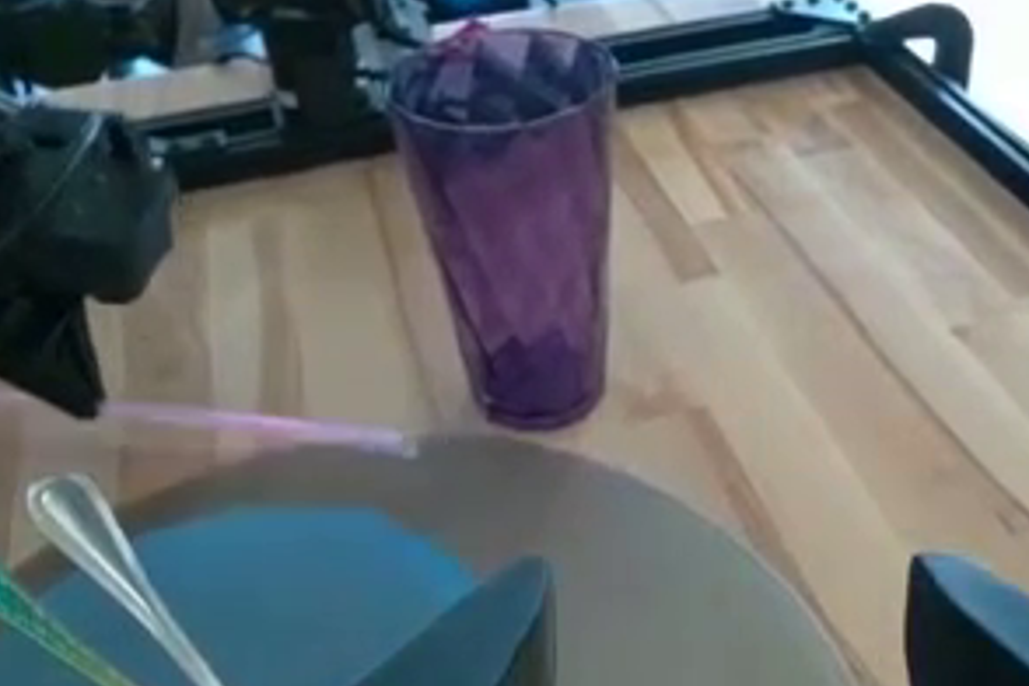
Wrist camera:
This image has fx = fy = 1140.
The real-world width of the purple ribbed cup is close to 72 millimetres.
The estimated length of the purple ribbed cup is 166 millimetres.
The z-distance from the camera to the purple ribbed cup is 470 millimetres.
